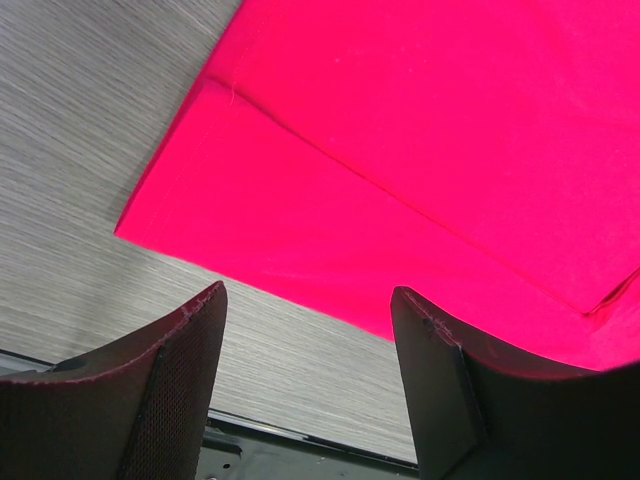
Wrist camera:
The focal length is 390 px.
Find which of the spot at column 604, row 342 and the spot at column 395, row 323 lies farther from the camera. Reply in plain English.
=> The spot at column 604, row 342 is more distant.
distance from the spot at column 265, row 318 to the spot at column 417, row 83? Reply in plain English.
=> About 19.1 cm, straight-line.
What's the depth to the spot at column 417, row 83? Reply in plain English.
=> Its depth is about 24.3 cm.
